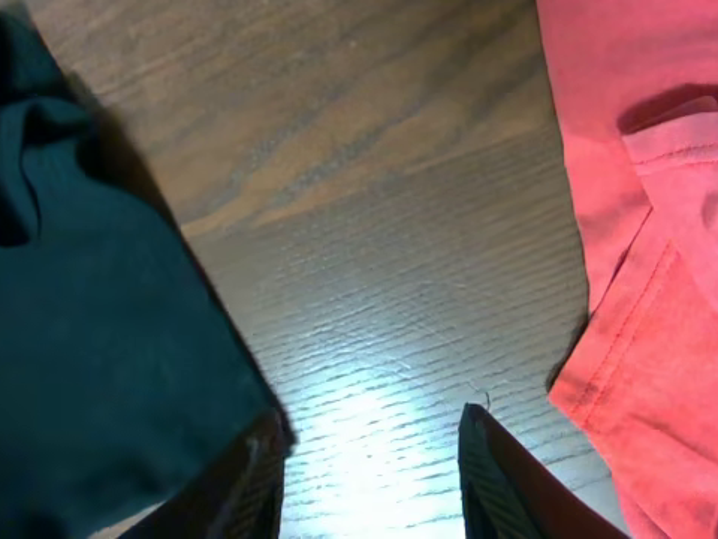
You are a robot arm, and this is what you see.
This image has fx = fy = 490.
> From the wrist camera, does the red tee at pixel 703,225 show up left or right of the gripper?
For the red tee at pixel 703,225, it's right.
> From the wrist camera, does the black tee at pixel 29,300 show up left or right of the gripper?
For the black tee at pixel 29,300, it's left.
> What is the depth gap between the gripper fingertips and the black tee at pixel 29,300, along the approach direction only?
Approximately 15 centimetres.
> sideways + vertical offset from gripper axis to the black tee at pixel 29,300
Move 18 centimetres left and 5 centimetres down.
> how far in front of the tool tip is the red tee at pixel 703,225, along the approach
Looks like 10 centimetres.
